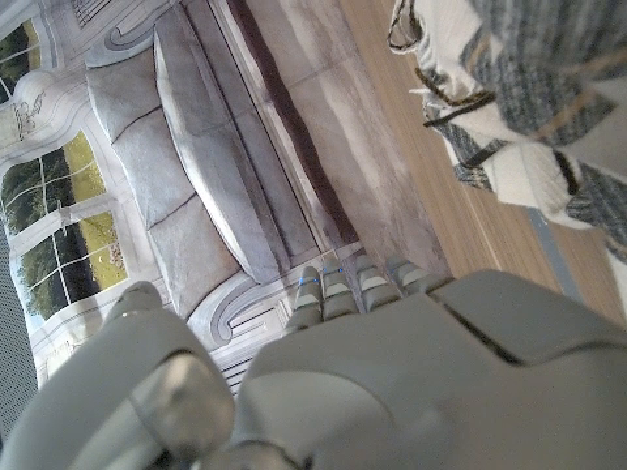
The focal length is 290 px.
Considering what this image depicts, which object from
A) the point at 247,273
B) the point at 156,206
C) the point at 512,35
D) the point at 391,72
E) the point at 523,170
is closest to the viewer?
the point at 512,35

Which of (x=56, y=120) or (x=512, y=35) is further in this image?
(x=56, y=120)

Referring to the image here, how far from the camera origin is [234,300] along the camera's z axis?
1.696ft

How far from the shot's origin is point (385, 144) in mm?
532

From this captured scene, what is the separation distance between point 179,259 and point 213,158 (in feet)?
0.64

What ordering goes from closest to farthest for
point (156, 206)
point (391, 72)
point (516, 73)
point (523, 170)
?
1. point (516, 73)
2. point (523, 170)
3. point (391, 72)
4. point (156, 206)

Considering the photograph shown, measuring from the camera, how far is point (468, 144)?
0.24m

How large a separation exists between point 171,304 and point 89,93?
0.47 meters

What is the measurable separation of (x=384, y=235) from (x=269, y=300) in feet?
0.73

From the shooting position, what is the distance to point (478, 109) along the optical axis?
7.80 inches

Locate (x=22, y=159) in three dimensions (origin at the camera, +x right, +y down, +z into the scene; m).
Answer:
(-0.669, -0.159, 0.611)

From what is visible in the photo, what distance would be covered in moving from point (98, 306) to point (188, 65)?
1.606ft

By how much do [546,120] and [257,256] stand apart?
0.44 metres

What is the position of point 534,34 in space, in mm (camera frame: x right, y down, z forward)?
(49, -41, 71)

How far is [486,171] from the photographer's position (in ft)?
0.94

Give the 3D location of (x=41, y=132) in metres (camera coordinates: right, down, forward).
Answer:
(-0.646, -0.223, 0.636)

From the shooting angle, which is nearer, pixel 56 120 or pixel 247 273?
pixel 247 273

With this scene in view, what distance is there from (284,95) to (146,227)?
1.212ft

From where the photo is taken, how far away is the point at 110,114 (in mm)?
575

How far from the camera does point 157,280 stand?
552mm

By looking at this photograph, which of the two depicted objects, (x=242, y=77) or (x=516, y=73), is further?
(x=242, y=77)

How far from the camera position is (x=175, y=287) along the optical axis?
21.70 inches

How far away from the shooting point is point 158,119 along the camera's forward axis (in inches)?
21.99
